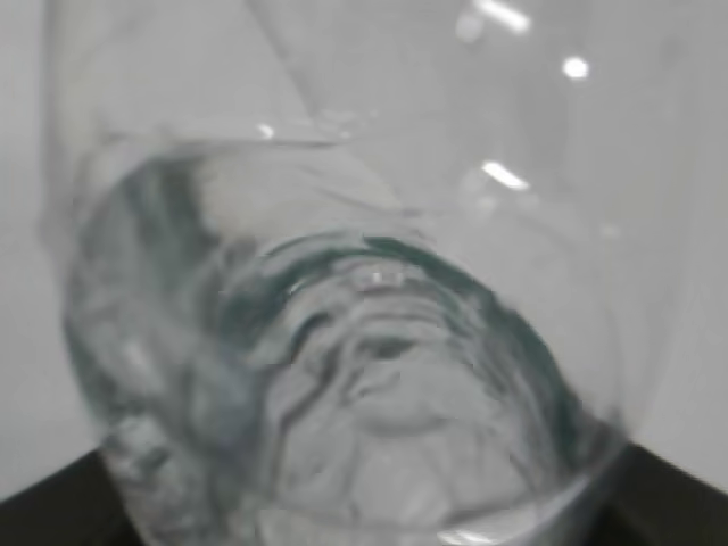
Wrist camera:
The difference in camera distance, the point at [56, 131] minus the point at [43, 393], is 82mm.
The actual distance between the point at [538, 406] and the point at [581, 512] is close to 20mm.
The distance from the camera to the point at [704, 353] exceeds that to the point at [5, 340] by 139mm.
